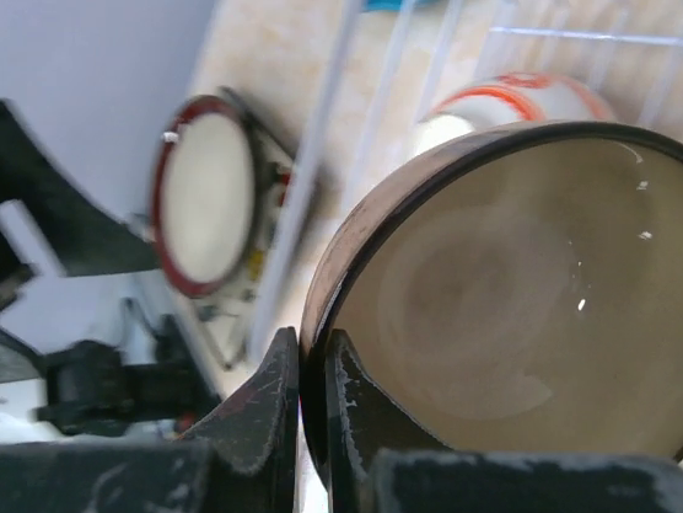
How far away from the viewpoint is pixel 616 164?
14.9 centimetres

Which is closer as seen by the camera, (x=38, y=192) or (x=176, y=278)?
(x=38, y=192)

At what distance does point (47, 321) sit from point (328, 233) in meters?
0.60

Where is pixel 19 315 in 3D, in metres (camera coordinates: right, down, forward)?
(-0.486, 0.089, 0.782)

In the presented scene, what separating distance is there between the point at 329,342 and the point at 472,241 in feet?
0.23

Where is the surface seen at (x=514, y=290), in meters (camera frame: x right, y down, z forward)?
(0.058, 0.012, 0.181)

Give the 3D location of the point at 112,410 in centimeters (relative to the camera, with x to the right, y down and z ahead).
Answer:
(-22.2, 14.9, 50.5)

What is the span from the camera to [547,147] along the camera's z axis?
0.15 meters

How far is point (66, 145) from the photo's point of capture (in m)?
0.68

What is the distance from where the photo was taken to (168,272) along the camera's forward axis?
576 millimetres

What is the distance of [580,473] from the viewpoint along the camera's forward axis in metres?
0.03

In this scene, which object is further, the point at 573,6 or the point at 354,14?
the point at 573,6

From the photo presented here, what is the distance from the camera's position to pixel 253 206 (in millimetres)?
482

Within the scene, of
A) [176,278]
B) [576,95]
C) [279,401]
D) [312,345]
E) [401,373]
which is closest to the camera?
[279,401]

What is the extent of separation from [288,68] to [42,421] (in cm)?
39.8

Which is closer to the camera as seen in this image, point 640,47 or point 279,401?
point 279,401

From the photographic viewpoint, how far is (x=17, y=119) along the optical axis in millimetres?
273

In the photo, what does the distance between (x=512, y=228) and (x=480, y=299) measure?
0.03m

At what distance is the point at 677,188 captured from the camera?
0.15m

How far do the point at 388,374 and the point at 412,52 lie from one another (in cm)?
27.8

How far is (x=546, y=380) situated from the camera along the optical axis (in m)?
0.18

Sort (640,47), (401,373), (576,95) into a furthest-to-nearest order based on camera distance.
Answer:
1. (640,47)
2. (576,95)
3. (401,373)

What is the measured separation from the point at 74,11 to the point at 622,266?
0.65 m
